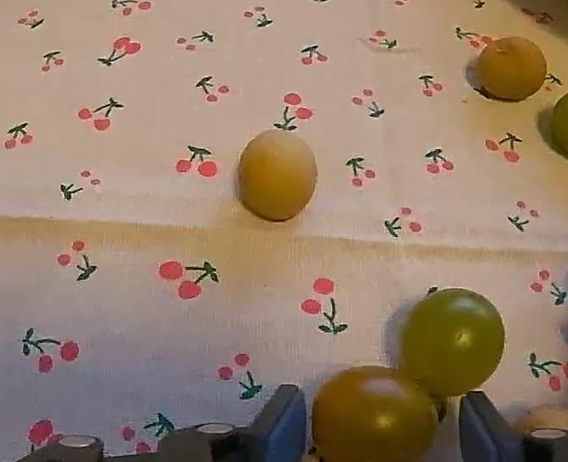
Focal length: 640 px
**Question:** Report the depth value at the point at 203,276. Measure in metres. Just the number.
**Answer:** 0.192

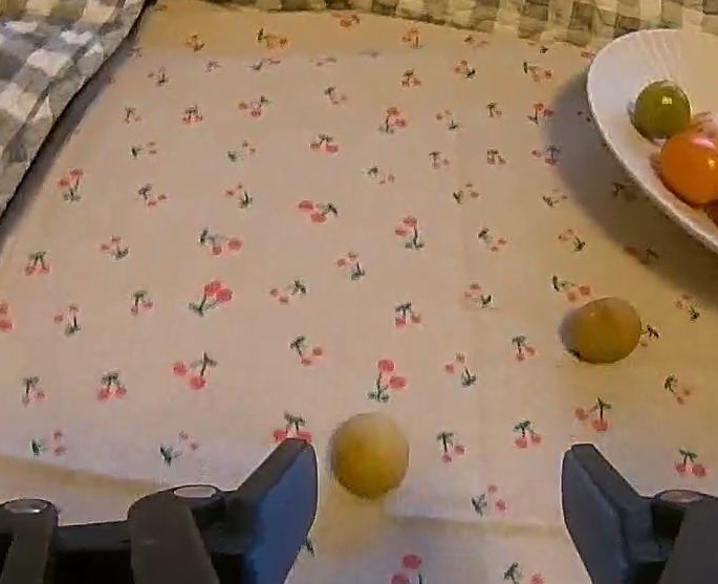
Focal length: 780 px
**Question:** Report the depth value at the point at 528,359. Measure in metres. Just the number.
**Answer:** 0.307

